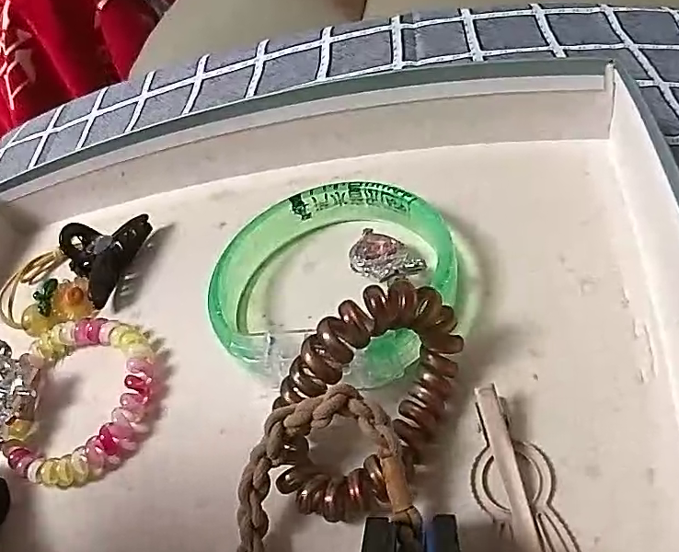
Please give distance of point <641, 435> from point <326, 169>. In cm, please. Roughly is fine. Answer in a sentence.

Point <641, 435> and point <326, 169> sit about 15 cm from each other.

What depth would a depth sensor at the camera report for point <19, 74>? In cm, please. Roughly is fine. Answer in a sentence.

Point <19, 74> is at a depth of 69 cm.

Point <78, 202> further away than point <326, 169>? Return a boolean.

true

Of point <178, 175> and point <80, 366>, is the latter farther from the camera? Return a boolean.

false

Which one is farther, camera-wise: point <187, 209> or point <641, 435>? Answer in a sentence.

Of the pair point <187, 209> and point <641, 435>, the one farther out is point <187, 209>.

